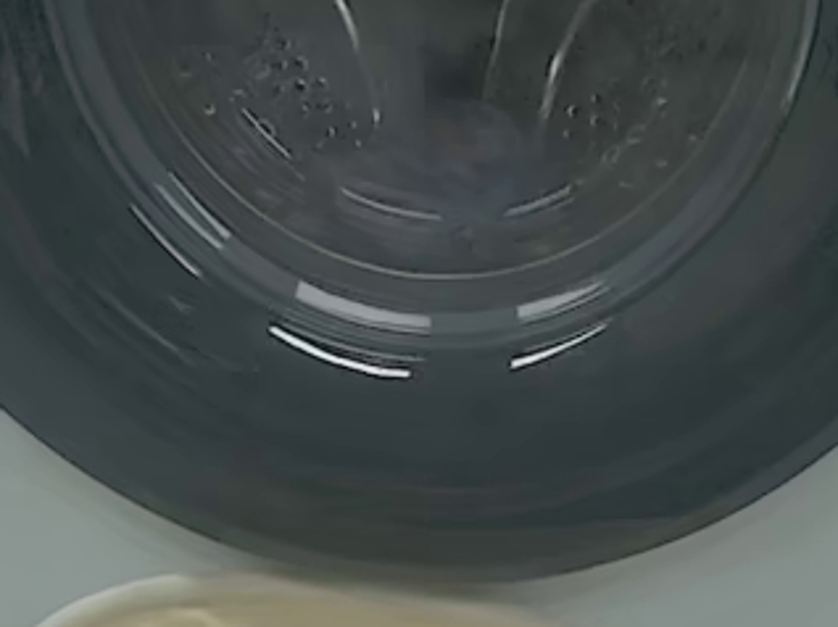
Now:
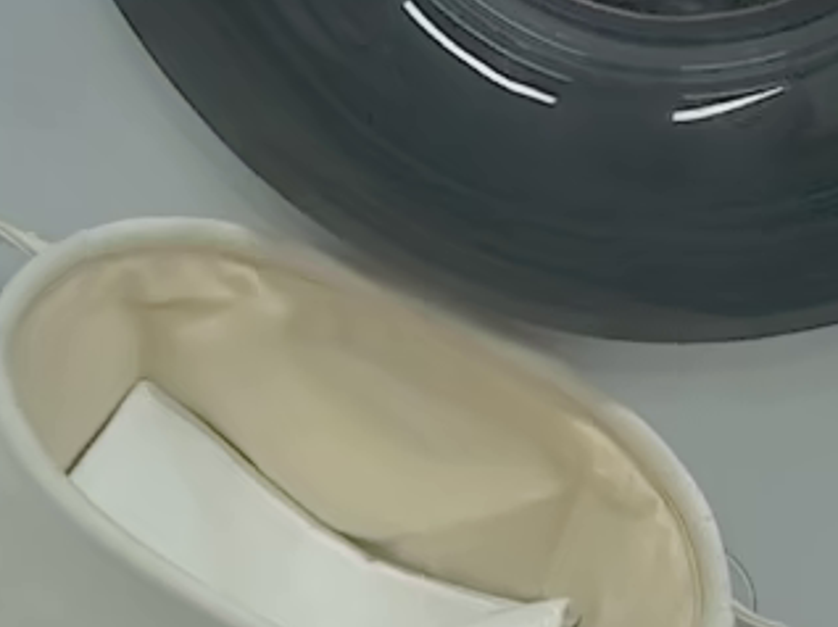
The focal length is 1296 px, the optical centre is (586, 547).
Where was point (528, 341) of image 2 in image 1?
[480, 591]
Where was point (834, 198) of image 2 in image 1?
[715, 388]
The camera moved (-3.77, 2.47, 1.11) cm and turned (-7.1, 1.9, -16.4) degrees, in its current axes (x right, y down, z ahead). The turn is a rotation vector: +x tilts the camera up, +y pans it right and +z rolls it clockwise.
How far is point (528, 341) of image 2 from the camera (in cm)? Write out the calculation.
In image 1: (480, 591)
Lens distortion: small
Corrected for the turn = (480, 591) rotated by (7.1, -1.9, 16.4) degrees = (451, 394)
Shift in x = 451 − 528 = -77 px
Pixels from centre = 451 − 586 = -135 px
Depth = (focal length × move right − pixels from centre × move ahead) / shift = (1296 × (-3.77) − (-135) × 1.11) / (-77) = (-4885.92 − (-149.85)) / (-77) = -4736.07 / (-77) = 61.5 cm
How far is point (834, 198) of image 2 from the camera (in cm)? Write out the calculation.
In image 1: (715, 388)
Lens distortion: small
Corrected for the turn = (715, 388) rotated by (7.1, -1.9, 16.4) degrees = (738, 263)
Shift in x = 738 − 834 = -96 px
Pixels from centre = 738 − 586 = 152 px
Depth = (focal length × move right − pixels from centre × move ahead) / shift = (1296 × (-3.77) − 152 × 1.11) / (-96) = (-4885.92 − 168.72) / (-96) = -5054.64 / (-96) = 52.7 cm
